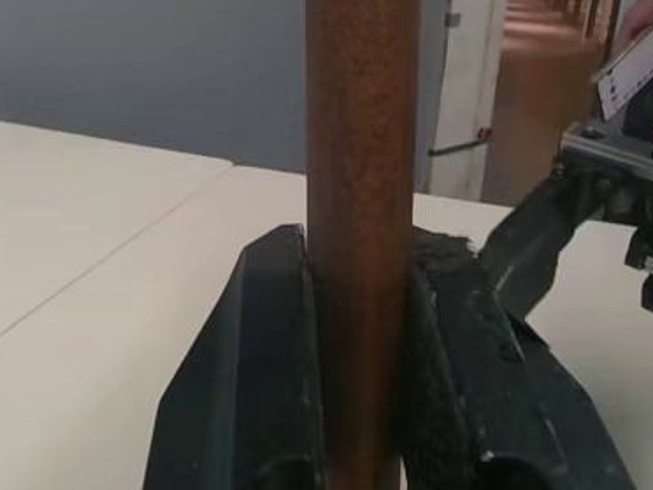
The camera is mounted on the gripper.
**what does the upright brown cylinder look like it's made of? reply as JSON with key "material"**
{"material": "metal, probably rusted"}

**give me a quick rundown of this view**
A brown, mottled upright cylinder sits in the middle of the frame between two black gripper fingers. Behind it is a white surface with a seam on the left, then a grey wall and an opening onto a brown floor. At the right edge there's more black hardware and part of a hand near a white piece with black marks.

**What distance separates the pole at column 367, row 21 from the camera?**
About 3 inches.

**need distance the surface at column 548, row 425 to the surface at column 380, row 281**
Around 1 inch, point to point.

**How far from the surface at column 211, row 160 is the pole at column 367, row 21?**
Best guess: 23 inches.

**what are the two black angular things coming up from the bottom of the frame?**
They look like the fingers of the gripper the camera is mounted on.

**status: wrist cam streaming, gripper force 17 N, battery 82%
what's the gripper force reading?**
17 N

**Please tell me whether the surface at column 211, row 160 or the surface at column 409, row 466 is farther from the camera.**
I think the surface at column 211, row 160.

